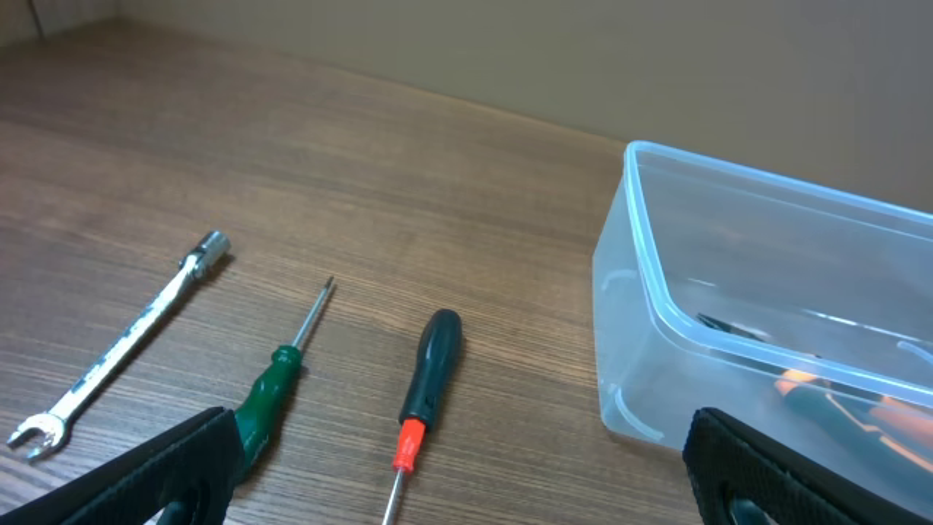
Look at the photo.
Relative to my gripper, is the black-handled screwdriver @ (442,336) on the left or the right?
left
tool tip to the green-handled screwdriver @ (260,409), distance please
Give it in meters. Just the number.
0.161
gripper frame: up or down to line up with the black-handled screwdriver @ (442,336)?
down
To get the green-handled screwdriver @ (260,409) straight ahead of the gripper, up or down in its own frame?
down
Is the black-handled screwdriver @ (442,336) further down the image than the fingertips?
no
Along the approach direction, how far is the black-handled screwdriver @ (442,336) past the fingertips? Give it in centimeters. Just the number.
15.3
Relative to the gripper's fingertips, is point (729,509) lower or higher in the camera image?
lower
